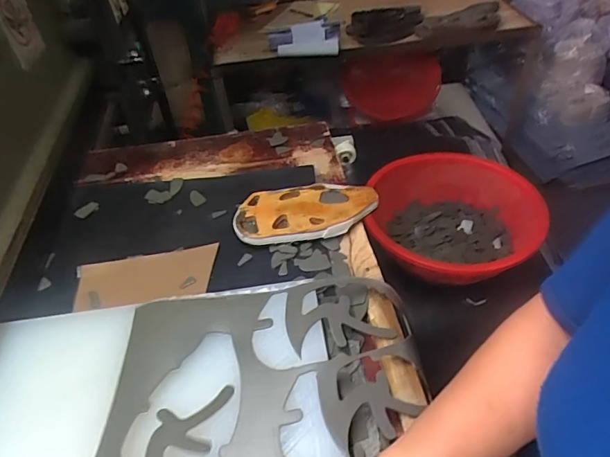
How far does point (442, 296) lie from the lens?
998mm

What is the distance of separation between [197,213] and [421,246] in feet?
1.805

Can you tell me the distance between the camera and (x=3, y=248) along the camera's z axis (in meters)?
0.545

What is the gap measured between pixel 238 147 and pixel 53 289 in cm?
39.3

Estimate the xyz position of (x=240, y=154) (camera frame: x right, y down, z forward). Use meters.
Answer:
(-0.118, -0.137, 0.822)

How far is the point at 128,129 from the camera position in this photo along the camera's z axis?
3.684 ft

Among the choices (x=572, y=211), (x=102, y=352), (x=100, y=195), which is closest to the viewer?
(x=102, y=352)

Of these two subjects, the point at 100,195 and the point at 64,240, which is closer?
the point at 64,240

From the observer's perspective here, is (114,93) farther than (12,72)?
Yes

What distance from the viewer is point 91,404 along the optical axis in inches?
19.49

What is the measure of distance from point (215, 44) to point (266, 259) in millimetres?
1168

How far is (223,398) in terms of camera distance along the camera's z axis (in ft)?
1.485

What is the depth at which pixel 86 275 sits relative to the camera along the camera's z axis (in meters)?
0.618

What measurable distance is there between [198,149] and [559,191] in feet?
4.843

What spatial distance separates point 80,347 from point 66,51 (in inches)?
22.09

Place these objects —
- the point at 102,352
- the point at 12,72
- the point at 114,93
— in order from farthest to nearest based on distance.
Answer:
the point at 114,93
the point at 12,72
the point at 102,352

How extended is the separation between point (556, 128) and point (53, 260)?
70.29 inches

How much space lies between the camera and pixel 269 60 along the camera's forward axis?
1.535 meters

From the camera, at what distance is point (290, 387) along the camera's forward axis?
0.459 metres

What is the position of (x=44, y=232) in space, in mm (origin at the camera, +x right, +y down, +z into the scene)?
(-382, 6, 658)

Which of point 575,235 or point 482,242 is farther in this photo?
point 575,235

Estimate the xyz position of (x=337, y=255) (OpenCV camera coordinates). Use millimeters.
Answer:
(47, 38, 644)

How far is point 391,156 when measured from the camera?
133.7cm
